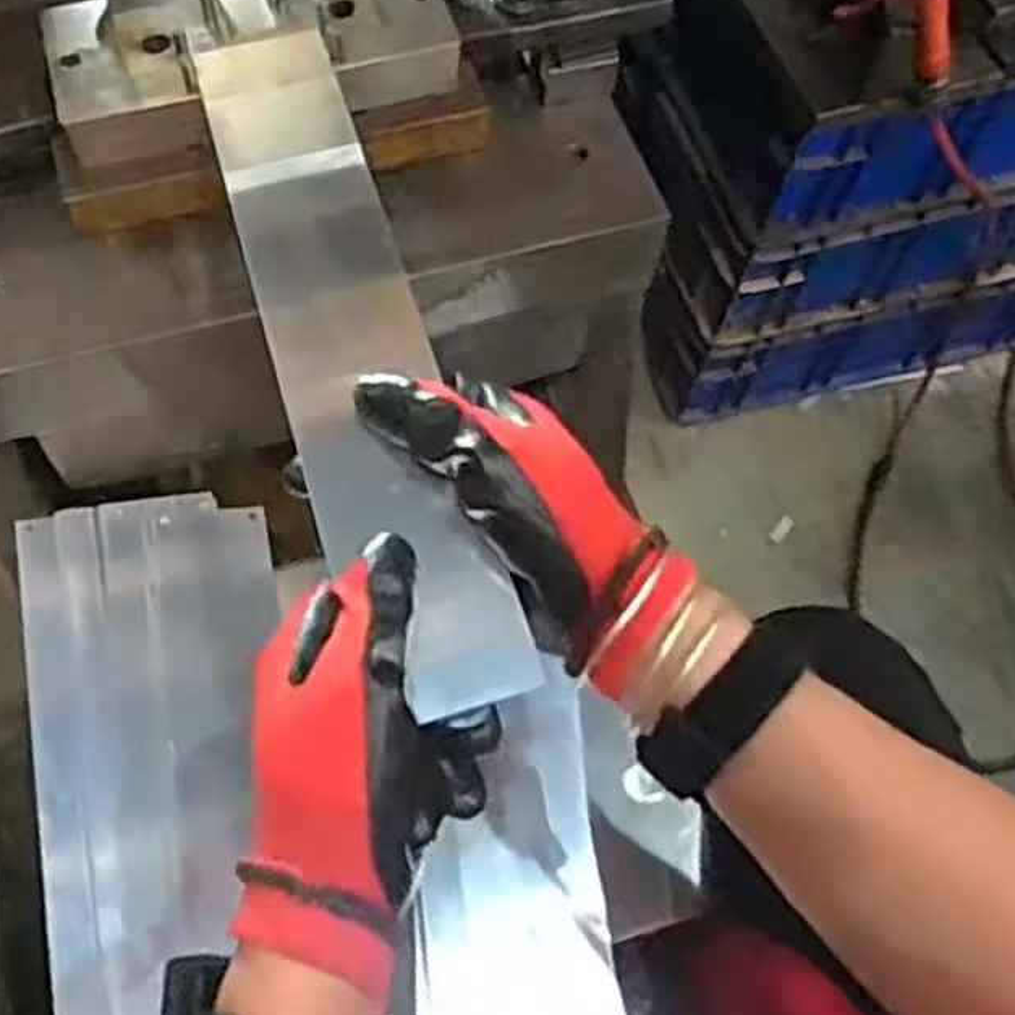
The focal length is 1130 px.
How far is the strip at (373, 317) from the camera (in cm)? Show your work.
Edge pixels: (237, 45), (469, 712)
Physical size ≈ 28.4 cm
Size in pixels = √((469 − 237)² + (712 − 45)²) = 706 px
Depth = focal length × physical size ÷ size in pixels = 1130 × 28.4 ÷ 706 = 45.5 cm
